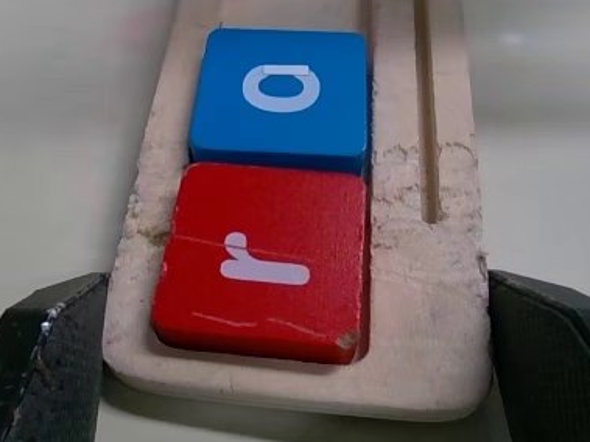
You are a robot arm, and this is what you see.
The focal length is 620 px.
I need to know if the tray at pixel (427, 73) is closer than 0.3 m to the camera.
yes
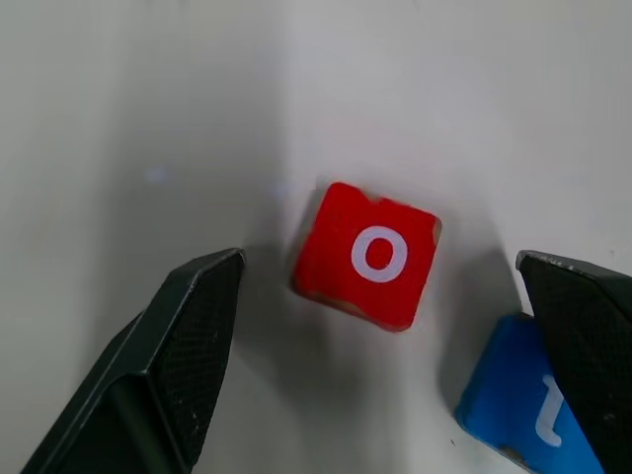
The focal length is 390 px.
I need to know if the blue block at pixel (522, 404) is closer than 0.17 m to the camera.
yes
